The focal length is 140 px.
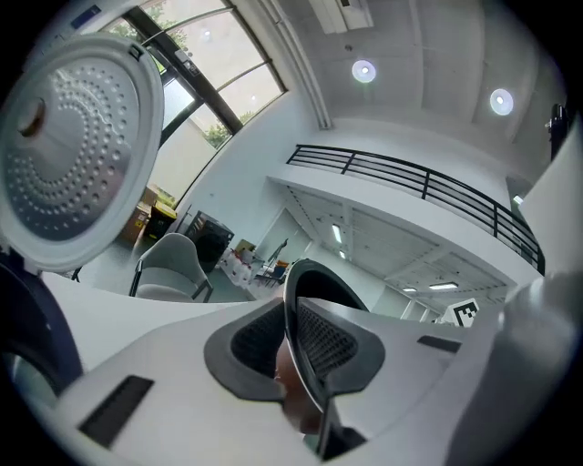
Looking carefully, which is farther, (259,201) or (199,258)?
(259,201)

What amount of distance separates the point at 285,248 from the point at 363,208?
4.242m

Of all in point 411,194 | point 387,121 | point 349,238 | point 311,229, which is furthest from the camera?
point 311,229

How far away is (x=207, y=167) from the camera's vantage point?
2762mm

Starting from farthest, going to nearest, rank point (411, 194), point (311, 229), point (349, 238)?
point (311, 229), point (349, 238), point (411, 194)

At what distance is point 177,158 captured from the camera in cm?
227.3

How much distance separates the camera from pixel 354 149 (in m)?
3.219

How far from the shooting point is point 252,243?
14.735ft

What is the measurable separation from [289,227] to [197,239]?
3.907 meters

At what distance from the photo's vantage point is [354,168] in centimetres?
298.1

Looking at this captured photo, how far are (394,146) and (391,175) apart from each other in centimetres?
107.1

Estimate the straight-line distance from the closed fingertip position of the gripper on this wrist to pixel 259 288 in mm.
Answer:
4701

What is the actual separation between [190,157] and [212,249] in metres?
2.128

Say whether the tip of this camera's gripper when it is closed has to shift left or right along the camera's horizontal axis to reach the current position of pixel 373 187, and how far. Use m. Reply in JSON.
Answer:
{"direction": "right", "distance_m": 1.509}

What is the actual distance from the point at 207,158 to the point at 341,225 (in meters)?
4.356

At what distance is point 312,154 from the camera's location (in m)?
3.728

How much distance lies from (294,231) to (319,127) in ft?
14.088

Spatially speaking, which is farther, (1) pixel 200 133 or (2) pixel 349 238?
(2) pixel 349 238

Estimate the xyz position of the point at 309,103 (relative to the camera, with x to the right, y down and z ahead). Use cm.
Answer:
(57.8, -423.1, 369.4)

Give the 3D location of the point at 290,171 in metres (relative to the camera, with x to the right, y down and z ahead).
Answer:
(-0.049, -1.514, 3.483)

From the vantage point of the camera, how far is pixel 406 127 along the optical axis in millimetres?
2605

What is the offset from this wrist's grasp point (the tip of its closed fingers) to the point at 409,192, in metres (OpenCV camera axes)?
(2.312, -0.782, 2.113)

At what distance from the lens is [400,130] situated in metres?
2.794

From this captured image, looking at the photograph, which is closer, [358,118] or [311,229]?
[358,118]

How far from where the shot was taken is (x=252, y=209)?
12.997 feet

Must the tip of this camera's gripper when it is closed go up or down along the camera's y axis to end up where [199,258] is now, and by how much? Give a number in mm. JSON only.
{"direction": "down", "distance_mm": 487}

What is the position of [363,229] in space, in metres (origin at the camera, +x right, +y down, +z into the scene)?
(2.096, 0.017, 3.847)
